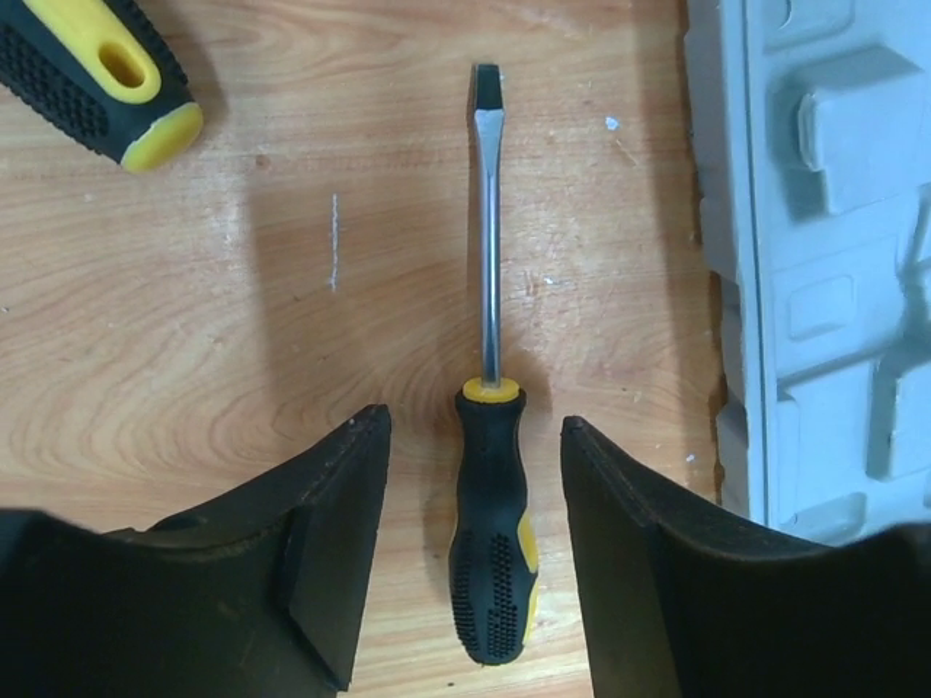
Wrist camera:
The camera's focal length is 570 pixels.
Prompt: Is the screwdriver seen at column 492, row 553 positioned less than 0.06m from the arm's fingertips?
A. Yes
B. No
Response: A. Yes

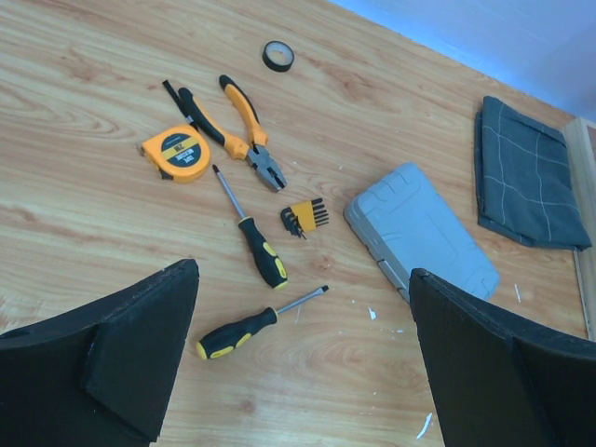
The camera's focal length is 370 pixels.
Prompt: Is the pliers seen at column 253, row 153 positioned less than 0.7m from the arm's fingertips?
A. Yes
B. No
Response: A. Yes

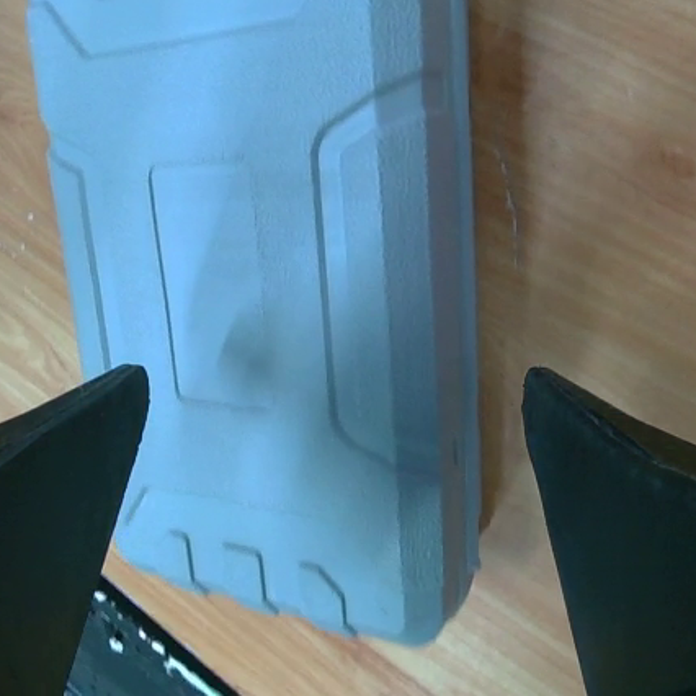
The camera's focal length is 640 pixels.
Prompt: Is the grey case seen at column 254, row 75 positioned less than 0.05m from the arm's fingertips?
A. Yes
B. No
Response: B. No

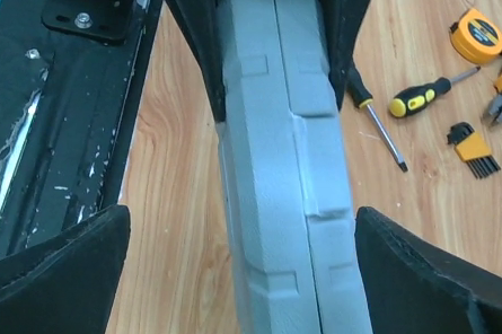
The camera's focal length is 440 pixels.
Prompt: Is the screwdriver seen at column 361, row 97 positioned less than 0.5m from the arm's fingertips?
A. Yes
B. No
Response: A. Yes

